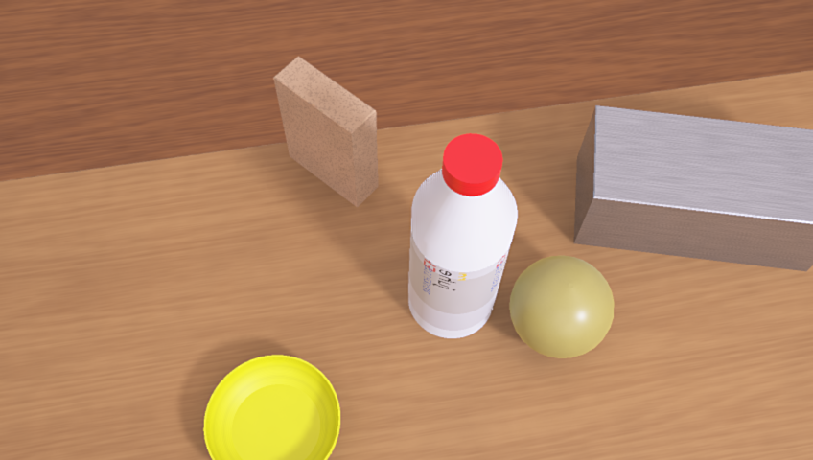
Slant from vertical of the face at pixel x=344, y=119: 89°
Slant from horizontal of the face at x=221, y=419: 41°
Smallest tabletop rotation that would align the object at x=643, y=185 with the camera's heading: 84°
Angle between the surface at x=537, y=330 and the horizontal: 64°
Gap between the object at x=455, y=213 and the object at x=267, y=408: 0.07 m
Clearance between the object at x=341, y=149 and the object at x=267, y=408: 0.13 m
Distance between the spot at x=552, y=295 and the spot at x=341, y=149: 0.17 m
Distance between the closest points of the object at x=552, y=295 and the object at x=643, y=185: 0.03 m
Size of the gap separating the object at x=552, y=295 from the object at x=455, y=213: 0.01 m
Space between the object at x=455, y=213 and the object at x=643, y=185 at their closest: 0.07 m
